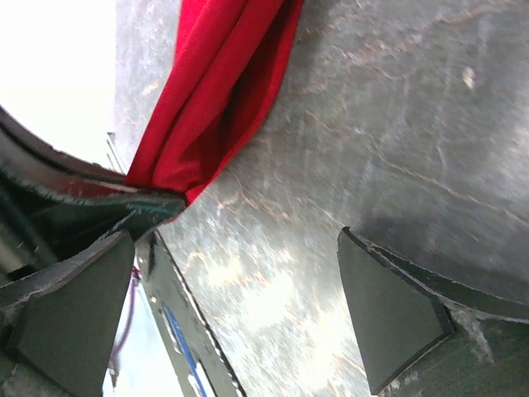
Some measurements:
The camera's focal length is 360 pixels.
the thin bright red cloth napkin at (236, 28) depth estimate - 16.0 centimeters.
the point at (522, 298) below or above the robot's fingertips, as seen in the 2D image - Below.
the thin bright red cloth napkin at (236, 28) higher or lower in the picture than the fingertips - Higher.
